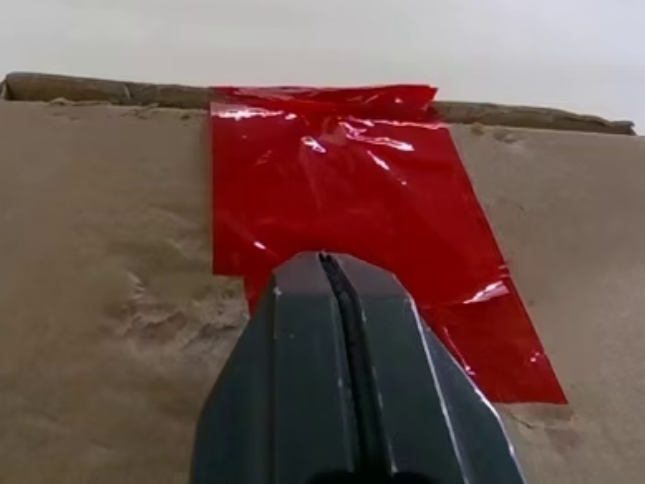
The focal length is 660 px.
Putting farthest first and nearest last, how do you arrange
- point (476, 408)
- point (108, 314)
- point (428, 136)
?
point (428, 136)
point (108, 314)
point (476, 408)

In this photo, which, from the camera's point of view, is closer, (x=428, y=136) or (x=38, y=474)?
(x=38, y=474)

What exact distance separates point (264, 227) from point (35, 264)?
3.8 cm

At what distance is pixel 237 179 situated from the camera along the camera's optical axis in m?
0.117

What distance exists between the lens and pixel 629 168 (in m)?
0.149

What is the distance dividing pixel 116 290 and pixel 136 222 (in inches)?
0.55

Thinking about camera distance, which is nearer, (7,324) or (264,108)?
(7,324)

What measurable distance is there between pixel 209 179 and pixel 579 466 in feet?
0.247

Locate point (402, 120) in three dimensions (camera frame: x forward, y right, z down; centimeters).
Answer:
(14.1, 1.7, -2.6)

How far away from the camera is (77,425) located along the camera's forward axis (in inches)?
3.30

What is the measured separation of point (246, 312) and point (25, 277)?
0.034 metres

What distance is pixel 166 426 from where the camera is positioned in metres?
0.084

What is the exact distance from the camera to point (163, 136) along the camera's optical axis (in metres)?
0.122

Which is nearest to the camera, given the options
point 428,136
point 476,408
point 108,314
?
point 476,408

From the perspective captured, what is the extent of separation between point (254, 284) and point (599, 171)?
0.085 m

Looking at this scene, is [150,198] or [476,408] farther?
[150,198]

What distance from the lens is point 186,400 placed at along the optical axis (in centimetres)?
8.7

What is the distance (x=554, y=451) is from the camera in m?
0.097

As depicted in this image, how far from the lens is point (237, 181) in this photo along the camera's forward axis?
117mm

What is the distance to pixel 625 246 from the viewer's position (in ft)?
0.433

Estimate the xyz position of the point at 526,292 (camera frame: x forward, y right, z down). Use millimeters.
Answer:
(117, 36, 9)

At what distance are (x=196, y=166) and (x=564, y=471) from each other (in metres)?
0.078

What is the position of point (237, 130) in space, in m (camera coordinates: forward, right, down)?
(0.125, -0.017, -0.022)
